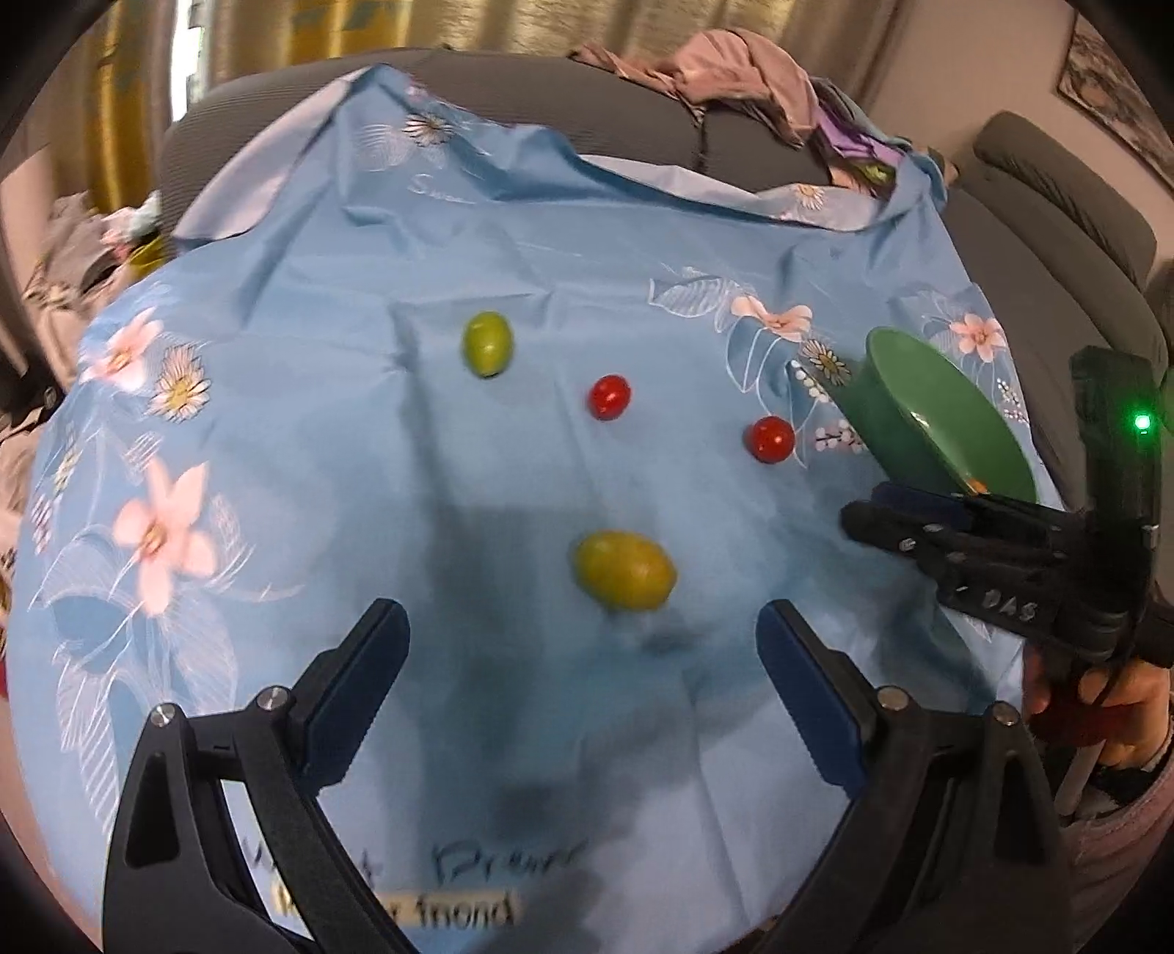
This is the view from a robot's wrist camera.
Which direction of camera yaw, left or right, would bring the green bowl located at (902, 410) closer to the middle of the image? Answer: right
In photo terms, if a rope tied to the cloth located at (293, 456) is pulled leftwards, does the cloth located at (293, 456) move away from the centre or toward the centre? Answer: away from the centre
